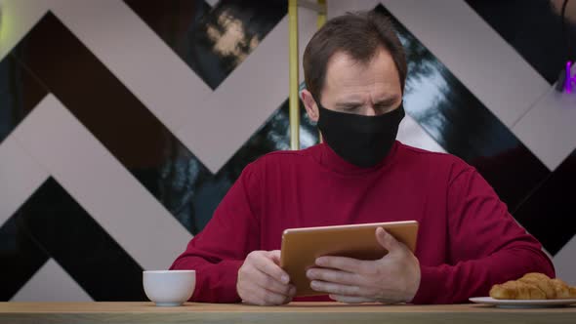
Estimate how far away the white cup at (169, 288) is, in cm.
276.3
